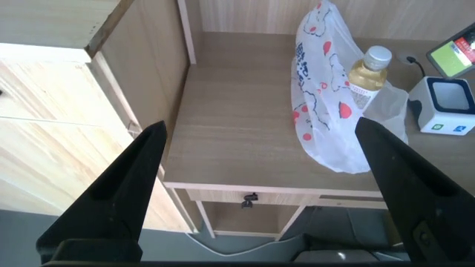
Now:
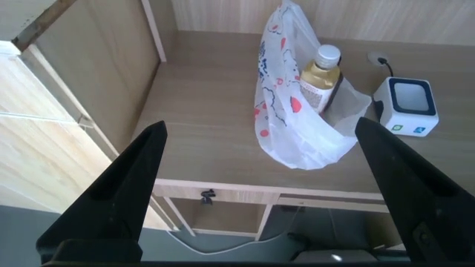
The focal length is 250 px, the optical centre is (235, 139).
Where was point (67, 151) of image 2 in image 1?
[107, 157]
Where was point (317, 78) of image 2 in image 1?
[368, 80]
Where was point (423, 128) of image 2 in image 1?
[463, 127]
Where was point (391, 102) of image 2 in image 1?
[431, 102]
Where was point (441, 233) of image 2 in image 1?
on the gripper
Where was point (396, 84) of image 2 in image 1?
[434, 84]
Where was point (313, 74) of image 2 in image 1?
[363, 76]
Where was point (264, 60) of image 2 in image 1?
[304, 63]
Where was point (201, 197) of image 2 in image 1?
[243, 201]
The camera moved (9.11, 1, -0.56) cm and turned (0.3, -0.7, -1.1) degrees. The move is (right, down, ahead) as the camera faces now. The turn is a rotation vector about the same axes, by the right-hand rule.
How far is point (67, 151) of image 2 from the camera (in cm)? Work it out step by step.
Match in image 1: (107, 157)
Lens distortion: small
With the camera's turn undone = (107, 157) rotated by (-0.3, 0.7, 1.1) degrees = (110, 156)
Shift in x = 110 - 67 = 43 px
Pixels from centre = 110 - 235 = -125 px
Depth = (focal length * move right - pixels from centre * move ahead) / shift = (250 * 9.11 - (-125) * (-0.56)) / 43 = (2277.5 - 70) / 43 = 2207.5 / 43 = 51.3 cm
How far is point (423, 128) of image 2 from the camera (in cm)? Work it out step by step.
Match in image 1: (463, 127)
Lens distortion: small
With the camera's turn undone = (463, 127) rotated by (-0.3, 0.7, 1.1) degrees = (469, 133)
Shift in x = 469 - 423 = 46 px
Pixels from centre = 469 - 235 = 234 px
Depth = (focal length * move right - pixels from centre * move ahead) / shift = (250 * 9.11 - 234 * (-0.56)) / 46 = (2277.5 - (-131.04)) / 46 = 2408.54 / 46 = 52.4 cm
